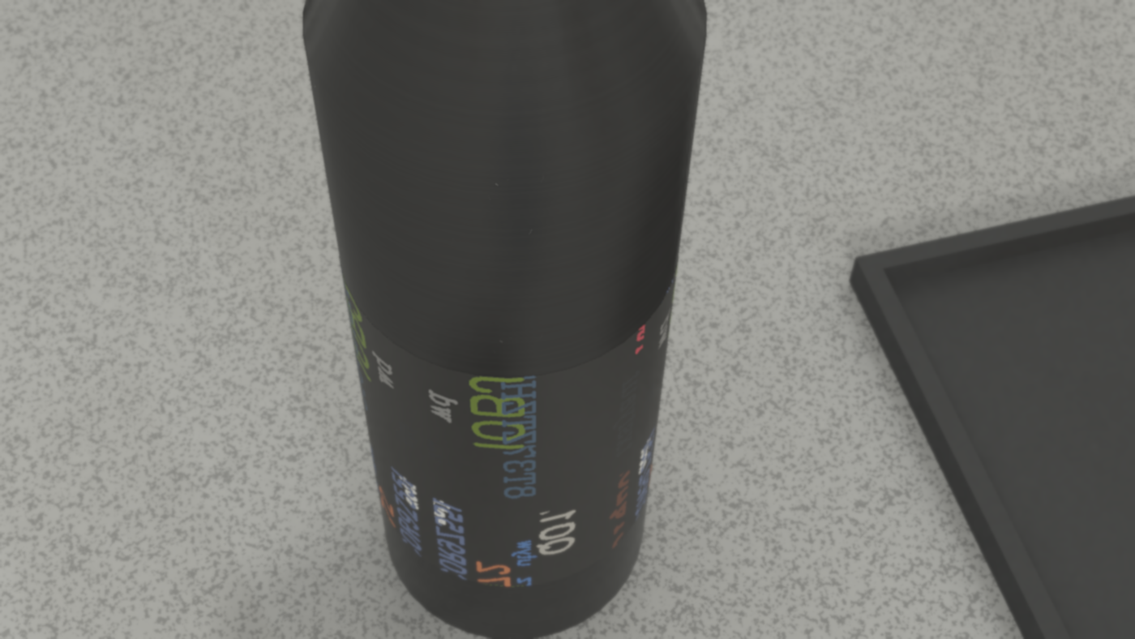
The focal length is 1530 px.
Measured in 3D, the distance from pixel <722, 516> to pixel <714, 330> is 7.8 cm.
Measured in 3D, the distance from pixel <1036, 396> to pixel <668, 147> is 27.4 cm.
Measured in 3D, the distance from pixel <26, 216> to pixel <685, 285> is 25.7 cm.
